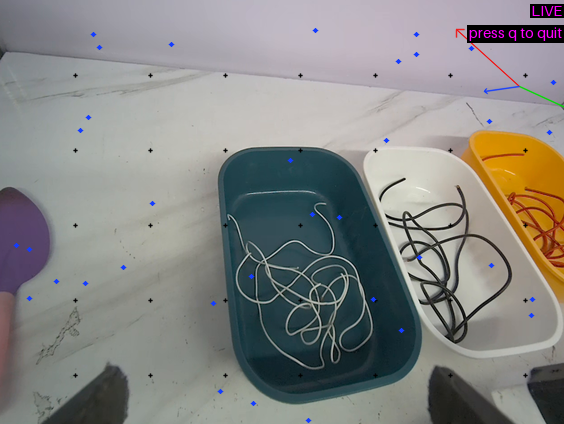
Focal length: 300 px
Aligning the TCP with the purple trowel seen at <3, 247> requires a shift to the left.
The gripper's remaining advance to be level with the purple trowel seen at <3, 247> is 19.0 cm.
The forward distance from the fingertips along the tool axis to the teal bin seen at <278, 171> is 29.5 cm.
